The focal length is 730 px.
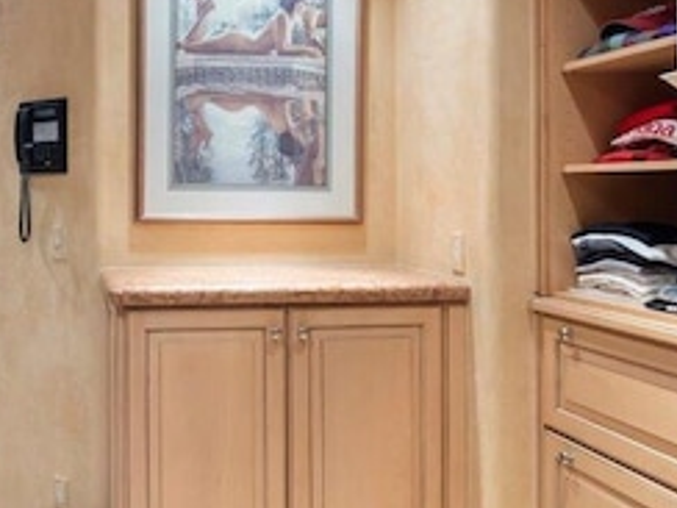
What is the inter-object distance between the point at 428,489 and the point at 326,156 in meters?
1.05

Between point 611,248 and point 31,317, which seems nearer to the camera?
point 611,248

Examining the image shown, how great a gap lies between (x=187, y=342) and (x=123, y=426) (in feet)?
0.95

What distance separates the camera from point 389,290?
2169mm

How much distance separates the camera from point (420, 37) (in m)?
2.43

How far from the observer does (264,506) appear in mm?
2120

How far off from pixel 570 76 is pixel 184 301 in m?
1.19

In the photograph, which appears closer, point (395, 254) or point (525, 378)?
point (525, 378)

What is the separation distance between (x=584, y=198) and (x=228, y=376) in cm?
106

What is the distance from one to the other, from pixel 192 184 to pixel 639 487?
4.66 feet

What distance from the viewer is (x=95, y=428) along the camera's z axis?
2434mm

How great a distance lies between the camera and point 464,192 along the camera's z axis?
2.25m

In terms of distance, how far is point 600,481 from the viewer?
2054 mm

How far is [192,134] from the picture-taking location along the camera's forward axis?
7.84 feet

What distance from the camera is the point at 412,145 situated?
2522 millimetres

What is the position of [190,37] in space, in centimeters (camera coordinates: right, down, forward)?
(-50, -72, 234)

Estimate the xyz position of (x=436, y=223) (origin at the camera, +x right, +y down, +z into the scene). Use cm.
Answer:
(27, -10, 240)

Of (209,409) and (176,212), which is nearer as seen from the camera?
(209,409)

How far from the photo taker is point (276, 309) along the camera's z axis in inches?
81.6

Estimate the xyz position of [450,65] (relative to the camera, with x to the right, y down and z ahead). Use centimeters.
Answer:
(30, -56, 227)

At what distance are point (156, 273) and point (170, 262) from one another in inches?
7.4
